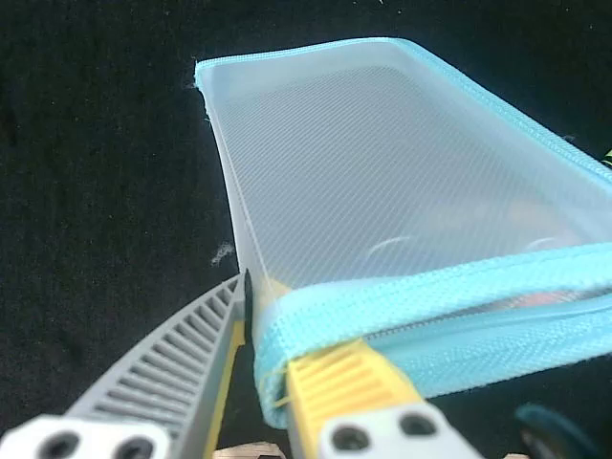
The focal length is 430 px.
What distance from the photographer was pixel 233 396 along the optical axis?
0.934ft

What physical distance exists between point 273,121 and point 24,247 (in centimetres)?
16.8

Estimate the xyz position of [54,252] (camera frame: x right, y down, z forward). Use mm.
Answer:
(-145, 18, 264)

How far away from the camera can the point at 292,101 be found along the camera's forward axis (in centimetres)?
24.4

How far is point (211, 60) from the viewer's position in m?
0.258

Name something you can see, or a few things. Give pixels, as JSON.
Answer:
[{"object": "pouch", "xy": [382, 172]}]

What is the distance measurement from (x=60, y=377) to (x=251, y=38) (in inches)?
9.48

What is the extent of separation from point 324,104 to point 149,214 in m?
0.124

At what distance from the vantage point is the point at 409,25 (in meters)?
0.264

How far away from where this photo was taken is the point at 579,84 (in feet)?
0.900

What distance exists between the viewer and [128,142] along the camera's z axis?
0.260 meters

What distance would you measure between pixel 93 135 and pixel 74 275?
3.41 inches

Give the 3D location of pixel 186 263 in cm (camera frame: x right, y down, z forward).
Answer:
(-6.7, 2.5, 27.2)

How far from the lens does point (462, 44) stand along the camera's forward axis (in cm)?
26.9

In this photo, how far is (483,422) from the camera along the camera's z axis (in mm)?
297
